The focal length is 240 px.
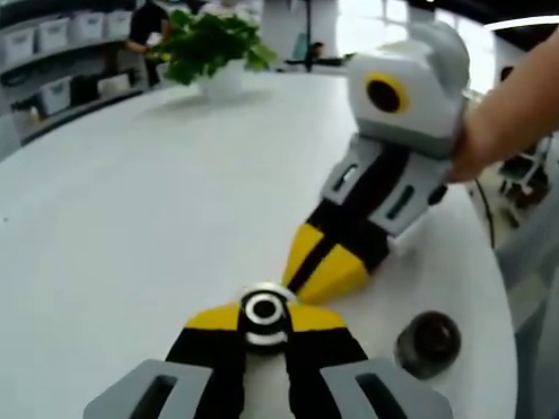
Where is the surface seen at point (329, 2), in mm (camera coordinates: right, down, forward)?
(1049, -3844, 3228)

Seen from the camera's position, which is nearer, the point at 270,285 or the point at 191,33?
the point at 270,285

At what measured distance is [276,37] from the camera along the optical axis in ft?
12.407

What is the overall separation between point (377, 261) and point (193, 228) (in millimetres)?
151

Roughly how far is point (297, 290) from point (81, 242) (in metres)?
0.202

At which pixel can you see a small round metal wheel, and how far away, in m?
(263, 312), 0.123 m

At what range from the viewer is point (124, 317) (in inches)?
4.90

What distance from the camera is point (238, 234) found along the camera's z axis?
0.653 feet

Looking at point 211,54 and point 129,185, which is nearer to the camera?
point 129,185

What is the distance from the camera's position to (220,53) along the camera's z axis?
51.9 cm

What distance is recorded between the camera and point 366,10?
3.100m

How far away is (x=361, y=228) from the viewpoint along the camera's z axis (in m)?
0.144

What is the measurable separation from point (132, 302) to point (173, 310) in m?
0.032

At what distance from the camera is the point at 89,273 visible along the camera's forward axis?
0.147 metres

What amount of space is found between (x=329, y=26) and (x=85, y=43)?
4085 millimetres

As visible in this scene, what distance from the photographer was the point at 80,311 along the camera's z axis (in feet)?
0.390

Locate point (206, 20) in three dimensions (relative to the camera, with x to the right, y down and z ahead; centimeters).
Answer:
(-18.6, -50.1, 47.4)

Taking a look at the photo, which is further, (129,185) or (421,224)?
(129,185)
